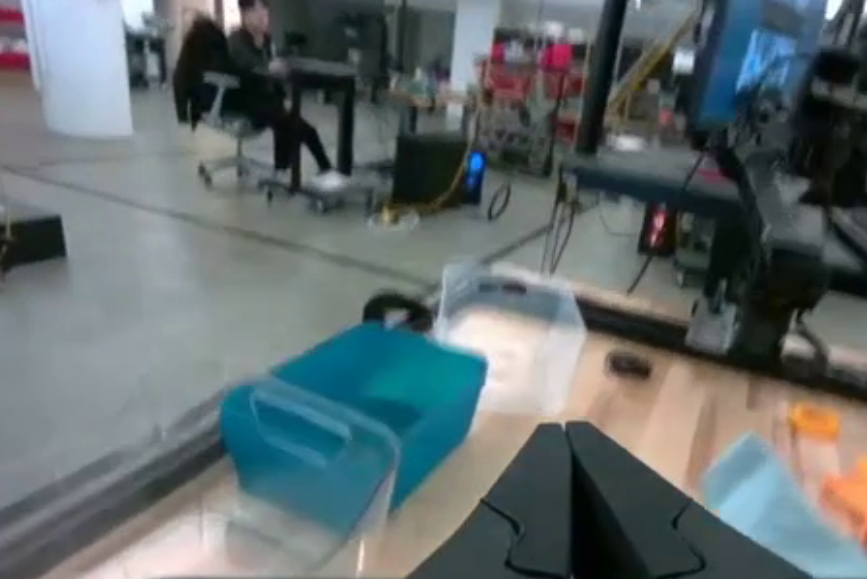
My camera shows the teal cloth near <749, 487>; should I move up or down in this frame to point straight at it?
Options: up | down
down

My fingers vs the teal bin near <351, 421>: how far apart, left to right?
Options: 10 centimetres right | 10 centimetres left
10 centimetres left

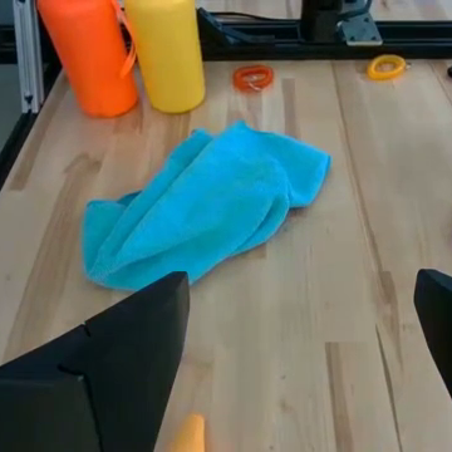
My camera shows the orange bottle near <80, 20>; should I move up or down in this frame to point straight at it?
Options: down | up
up

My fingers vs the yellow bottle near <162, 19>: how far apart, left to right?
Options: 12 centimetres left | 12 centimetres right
12 centimetres left

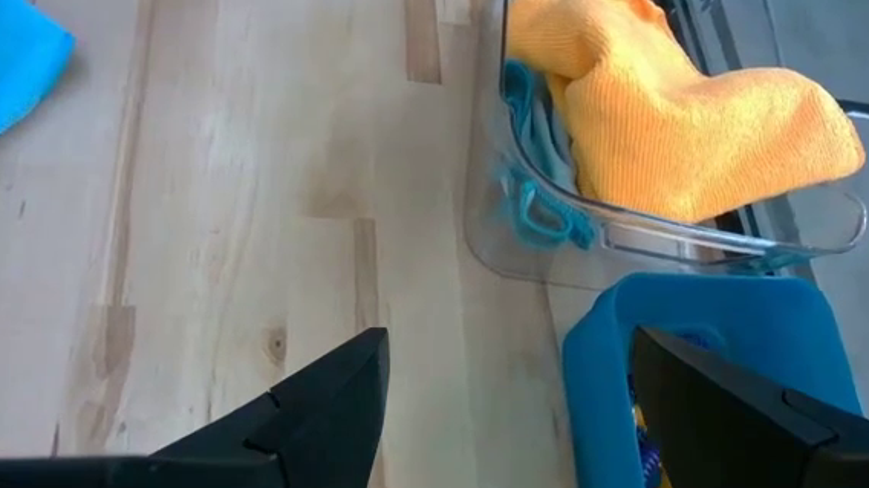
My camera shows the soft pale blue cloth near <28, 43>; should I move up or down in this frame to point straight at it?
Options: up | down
up

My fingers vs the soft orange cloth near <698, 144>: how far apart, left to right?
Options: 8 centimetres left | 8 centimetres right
8 centimetres right

